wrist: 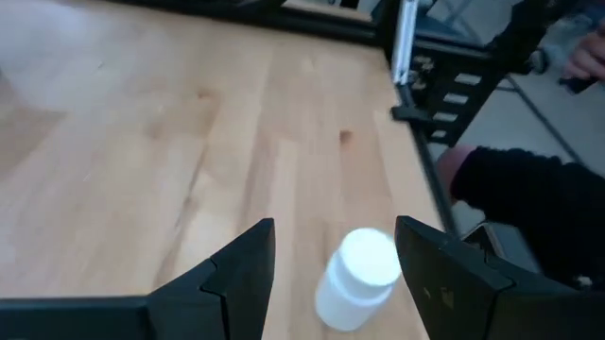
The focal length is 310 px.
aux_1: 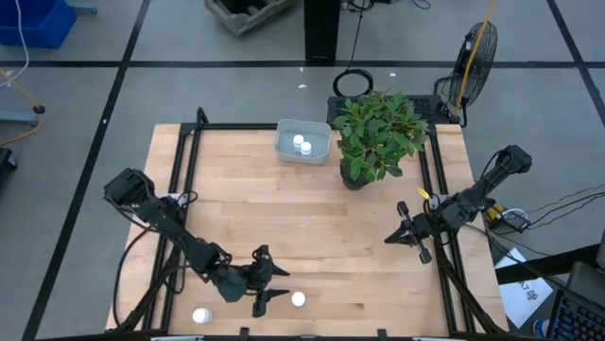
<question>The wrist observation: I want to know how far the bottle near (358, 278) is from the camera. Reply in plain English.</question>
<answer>I'd say 0.162 m.</answer>
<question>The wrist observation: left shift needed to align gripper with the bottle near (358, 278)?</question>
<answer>No.</answer>
